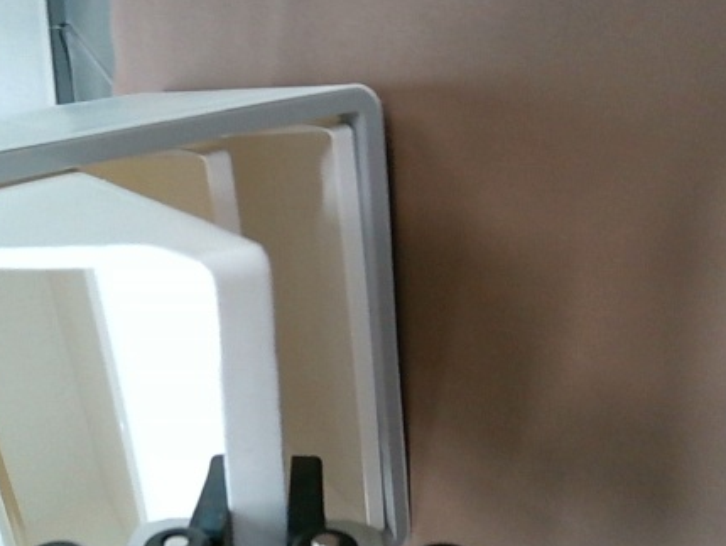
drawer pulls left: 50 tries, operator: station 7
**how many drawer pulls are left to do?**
50 tries

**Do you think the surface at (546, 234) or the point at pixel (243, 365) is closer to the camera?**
The point at pixel (243, 365)

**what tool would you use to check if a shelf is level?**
a spirit level

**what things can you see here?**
white open box, grey-rimmed casing, dark gripper fingers, brown surface

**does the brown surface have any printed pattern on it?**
no, it's plain

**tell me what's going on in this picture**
a gripper's dark fingers are on either side of the edge of a white, open box-like piece. behind it is a bigger pale casing with a grey rim and rounded corners. the rest of the view is mostly a plain surface with soft shadows.

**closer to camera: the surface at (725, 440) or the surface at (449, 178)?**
The surface at (725, 440)

